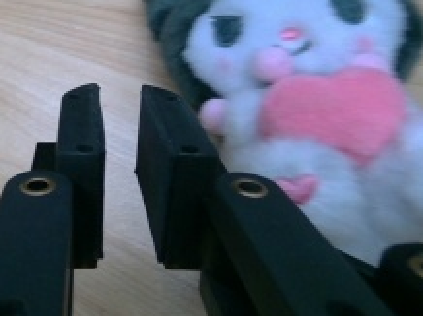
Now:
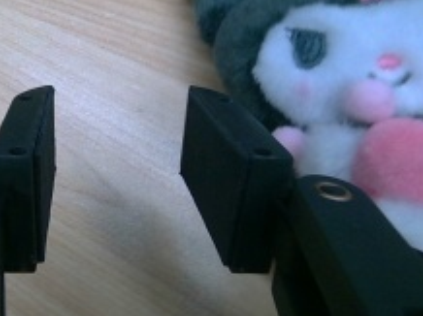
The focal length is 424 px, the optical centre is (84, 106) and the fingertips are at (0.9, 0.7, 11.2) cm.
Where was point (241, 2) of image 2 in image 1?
[179, 2]
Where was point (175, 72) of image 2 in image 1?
[135, 71]
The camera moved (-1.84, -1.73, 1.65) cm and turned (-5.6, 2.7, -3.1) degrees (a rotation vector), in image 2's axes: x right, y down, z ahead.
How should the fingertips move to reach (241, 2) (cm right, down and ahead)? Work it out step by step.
Same point in image 1: (179, 2)
Lens distortion: small
With the camera's turn undone = (179, 2) rotated by (5.6, -2.7, 3.1) degrees = (167, -37)
Parallax in x = 167 - 241 = -74 px
Pixels from centre = 167 - 84 = 83 px
Depth = (focal length * move right - pixels from centre * move ahead) / parallax = (424 * (-1.84) - 83 * 1.65) / (-74) = (-780.16 - 136.95) / (-74) = -917.11 / (-74) = 12.4 cm
Right of the camera = (x - centre x) * depth / focal length = (241 - 84) * 12.4 / 424 = 4.6 cm
Down from the camera = (y - centre y) * depth / focal length = (2 - 106) * 12.4 / 424 = -3.0 cm
Offset = (right, down, depth) - fingertips = (4.6, -3.0, 12.4) - (0.9, 0.7, 11.2) = (3.7, -3.7, 1.2) cm
Would closing now pinch that exact spot? no
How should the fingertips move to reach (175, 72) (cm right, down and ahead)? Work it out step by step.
Same point in image 1: (135, 71)
Lens distortion: small
With the camera's turn undone = (135, 71) rotated by (5.6, -2.7, 3.1) degrees = (118, 31)
Parallax in x = 118 - 175 = -57 px
Pixels from centre = 118 - 84 = 34 px
Depth = (focal length * move right - pixels from centre * move ahead) / parallax = (424 * (-1.84) - 34 * 1.65) / (-57) = (-780.16 - 56.1) / (-57) = -836.26 / (-57) = 14.7 cm
Right of the camera = (x - centre x) * depth / focal length = (175 - 84) * 14.7 / 424 = 3.2 cm
Down from the camera = (y - centre y) * depth / focal length = (72 - 106) * 14.7 / 424 = -1.2 cm
Offset = (right, down, depth) - fingertips = (3.2, -1.2, 14.7) - (0.9, 0.7, 11.2) = (2.3, -1.9, 3.5) cm
Would closing now pinch that exact spot? no
